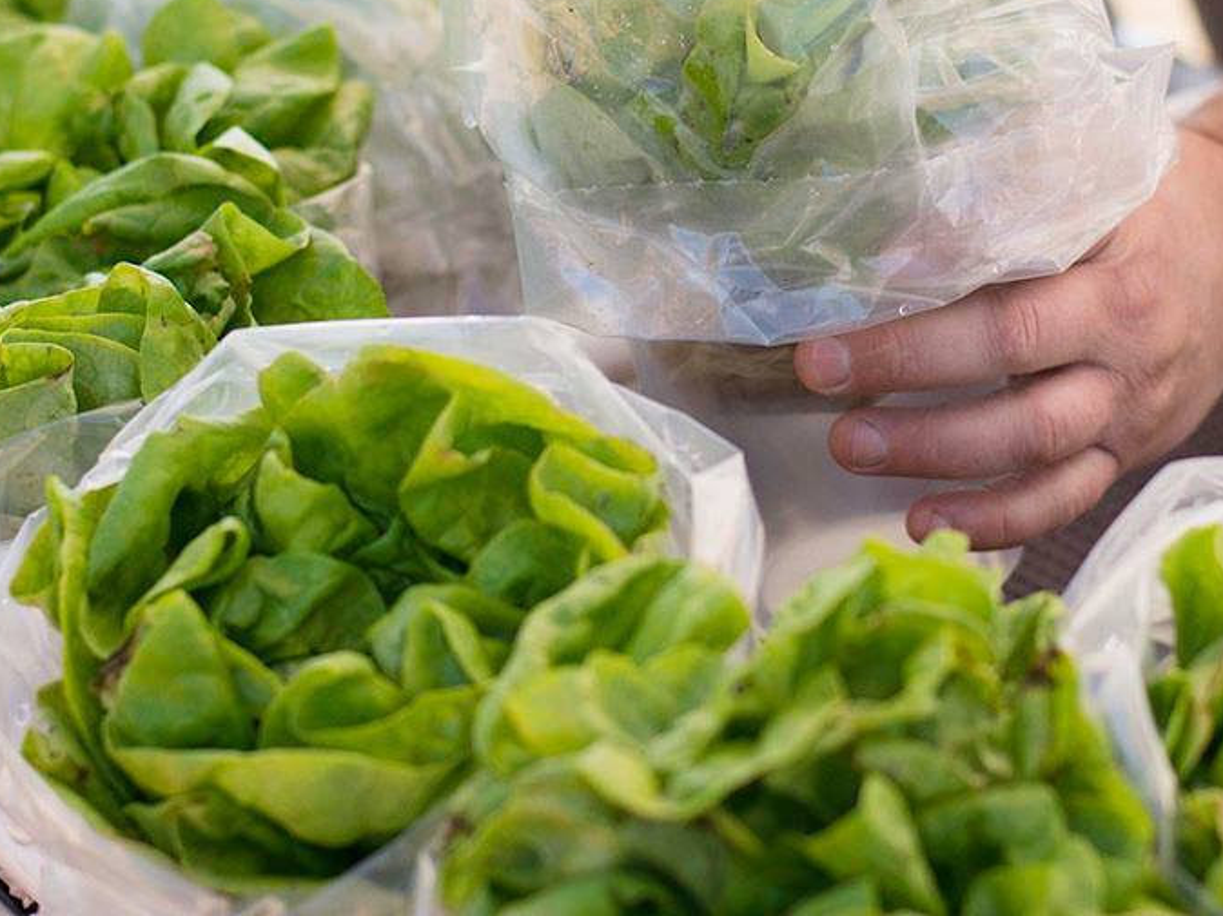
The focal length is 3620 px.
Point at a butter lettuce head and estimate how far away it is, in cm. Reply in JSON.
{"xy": [334, 608], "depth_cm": 102.7}
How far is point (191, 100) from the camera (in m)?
1.29
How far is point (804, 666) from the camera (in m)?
0.94
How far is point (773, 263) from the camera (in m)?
1.13
